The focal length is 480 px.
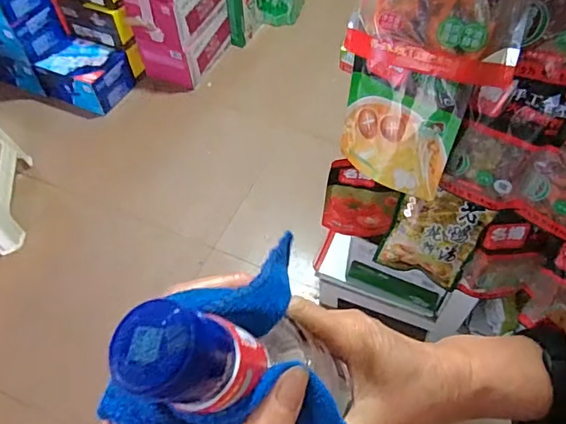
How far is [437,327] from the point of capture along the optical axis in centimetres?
129.2

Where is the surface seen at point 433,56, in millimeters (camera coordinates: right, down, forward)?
(154, -159, 457)

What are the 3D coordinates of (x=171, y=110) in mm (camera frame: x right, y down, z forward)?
(-427, -407, 1895)

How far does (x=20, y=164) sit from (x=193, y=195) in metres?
0.592

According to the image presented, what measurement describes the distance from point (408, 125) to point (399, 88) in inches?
2.19

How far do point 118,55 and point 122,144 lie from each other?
34.6cm

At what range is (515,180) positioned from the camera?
68.8 cm

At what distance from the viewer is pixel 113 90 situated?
6.245ft

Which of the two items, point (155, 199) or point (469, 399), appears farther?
point (155, 199)

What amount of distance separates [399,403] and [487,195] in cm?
51.3

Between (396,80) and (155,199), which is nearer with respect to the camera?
(396,80)

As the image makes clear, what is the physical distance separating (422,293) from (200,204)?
2.675ft

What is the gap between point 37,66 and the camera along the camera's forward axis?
1.808 meters

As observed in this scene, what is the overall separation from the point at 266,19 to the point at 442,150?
5.551 feet

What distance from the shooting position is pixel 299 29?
2104 mm

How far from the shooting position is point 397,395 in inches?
11.52

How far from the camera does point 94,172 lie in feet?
5.621

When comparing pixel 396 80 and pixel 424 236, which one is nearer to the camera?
pixel 396 80

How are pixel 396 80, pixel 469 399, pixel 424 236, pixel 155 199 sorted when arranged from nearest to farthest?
pixel 469 399
pixel 396 80
pixel 424 236
pixel 155 199

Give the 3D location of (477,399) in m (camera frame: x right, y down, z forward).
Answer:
(0.122, 0.115, 0.301)

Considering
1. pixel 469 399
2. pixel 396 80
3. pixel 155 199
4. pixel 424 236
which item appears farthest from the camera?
pixel 155 199

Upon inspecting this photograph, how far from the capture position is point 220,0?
1.882 m

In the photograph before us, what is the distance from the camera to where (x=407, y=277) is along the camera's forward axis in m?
1.189
